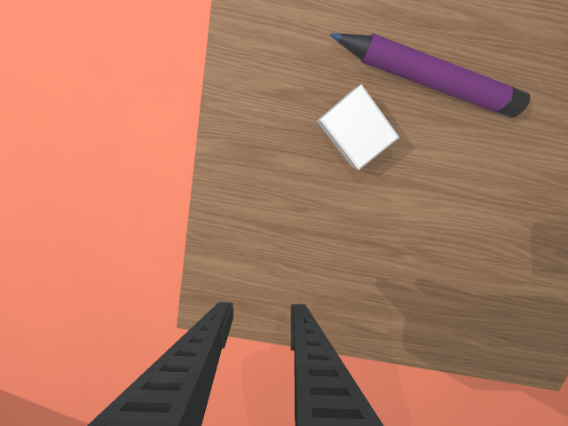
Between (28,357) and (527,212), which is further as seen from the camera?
(28,357)

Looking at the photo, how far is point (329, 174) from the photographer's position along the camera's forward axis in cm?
22.4

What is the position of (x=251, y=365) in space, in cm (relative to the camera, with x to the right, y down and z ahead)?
(-3.1, 14.4, 27.5)

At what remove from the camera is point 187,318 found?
260 mm

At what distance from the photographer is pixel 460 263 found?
0.244m

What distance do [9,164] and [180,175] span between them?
0.132 meters

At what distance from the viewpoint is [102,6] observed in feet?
0.643

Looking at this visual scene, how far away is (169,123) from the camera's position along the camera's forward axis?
21.6 centimetres

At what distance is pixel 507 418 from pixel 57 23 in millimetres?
513

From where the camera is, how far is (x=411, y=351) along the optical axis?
0.269 metres

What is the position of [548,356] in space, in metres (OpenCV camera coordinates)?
(0.244, 0.132, 0.269)

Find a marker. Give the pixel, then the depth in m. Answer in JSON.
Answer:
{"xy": [436, 74], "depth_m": 0.189}

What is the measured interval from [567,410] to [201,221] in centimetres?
39.8

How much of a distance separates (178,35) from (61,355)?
29.9cm

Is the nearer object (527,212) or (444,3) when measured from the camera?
(444,3)

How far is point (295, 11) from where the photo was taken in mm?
195

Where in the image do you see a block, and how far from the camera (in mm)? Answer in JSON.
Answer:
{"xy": [358, 128], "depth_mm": 189}

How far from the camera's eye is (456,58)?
0.663ft

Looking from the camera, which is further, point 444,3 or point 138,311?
point 138,311
